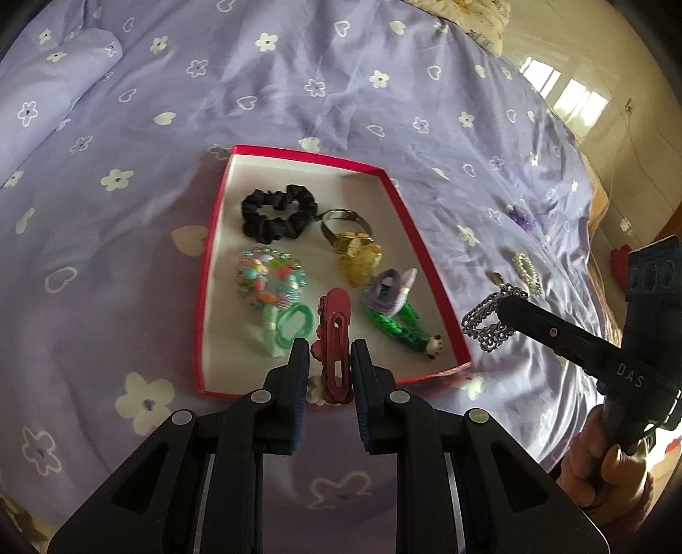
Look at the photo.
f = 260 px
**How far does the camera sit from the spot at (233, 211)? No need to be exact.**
25 cm

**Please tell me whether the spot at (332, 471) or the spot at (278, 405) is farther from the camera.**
The spot at (332, 471)

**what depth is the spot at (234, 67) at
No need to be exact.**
34 cm

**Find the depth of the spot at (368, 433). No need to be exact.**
7 cm

